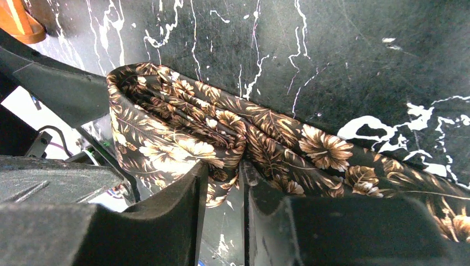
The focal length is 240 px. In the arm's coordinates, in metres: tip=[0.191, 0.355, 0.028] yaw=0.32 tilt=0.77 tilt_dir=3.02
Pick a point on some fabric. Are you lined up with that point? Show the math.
Fabric: at (183, 123)
Spot straight below the gripper: (237, 153)
Error right in the image ≈ -0.028 m
Error up in the image ≈ 0.021 m
Image right, in the arm's axes = (cos(yaw), sin(yaw)) = (cos(0.32), sin(0.32)) = (0.949, 0.315)
Image up, in the arm's axes = (-sin(yaw), cos(yaw)) = (-0.315, 0.949)
Move = error right · image right + error up · image up = -0.028 · (0.949, 0.315) + 0.021 · (-0.315, 0.949) = (-0.033, 0.011) m
New position = tip + move = (0.191, 0.355) + (-0.033, 0.011) = (0.158, 0.366) m
Length of the move = √((-0.033)² + 0.011²) = 0.035 m
Lined up (within 0.02 m)? 0.035 ≥ 0.02, so no
